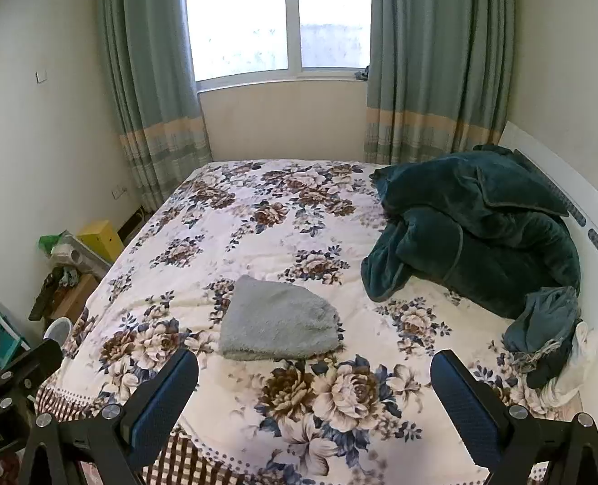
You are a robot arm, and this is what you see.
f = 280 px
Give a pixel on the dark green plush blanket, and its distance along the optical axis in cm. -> (474, 231), 85 cm
